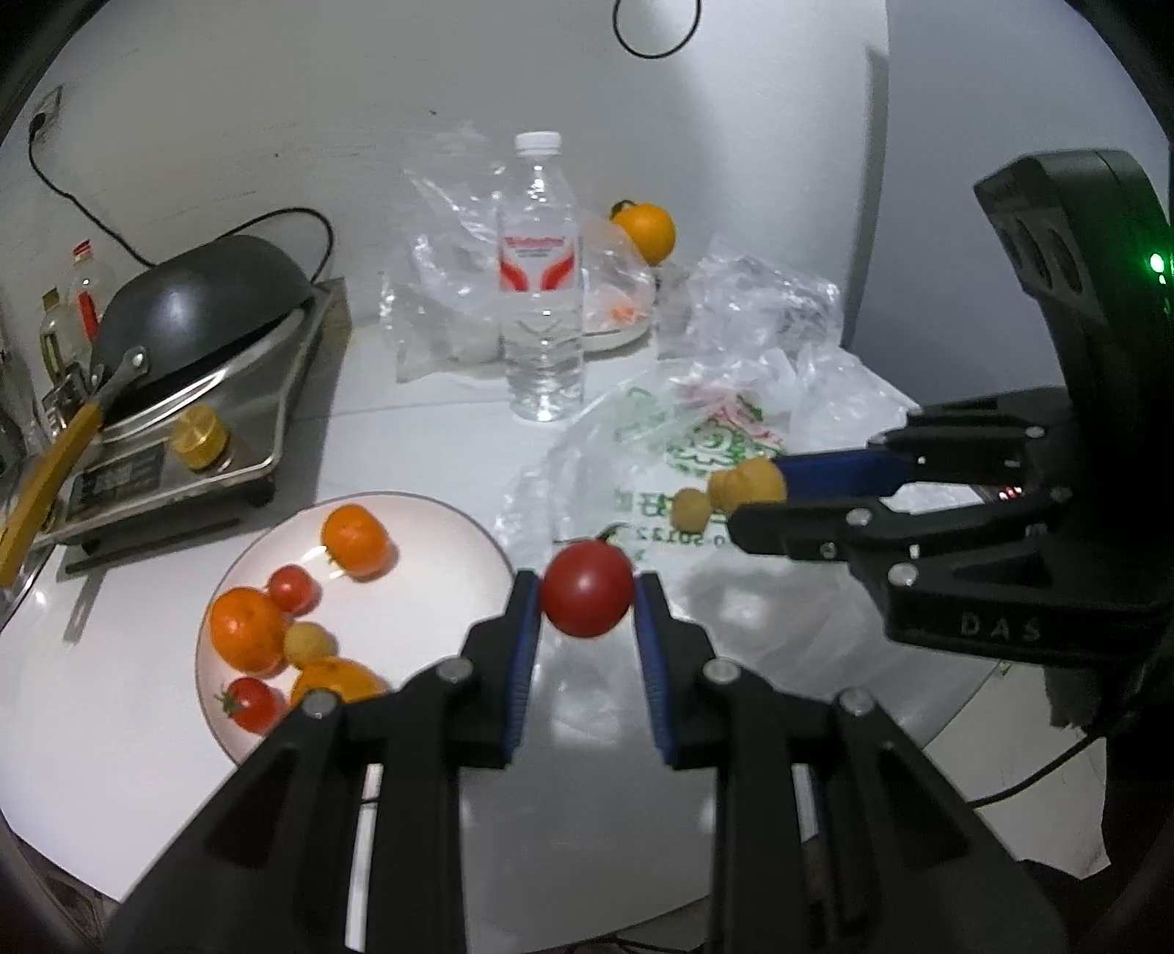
Suppose the lens is sharp at the distance of the yellow-green fruit @ 690,511. Is the red tomato @ 588,588 blurry from being in front of the focus or behind the focus? in front of the focus
Suppose the right side of the image were blacked out. Would the part of the white plate @ 401,621 be hidden? no
To stretch a string straight from the camera to one object, which needs the longer string, the yellow-green fruit @ 690,511 or the red tomato @ 588,588? the yellow-green fruit
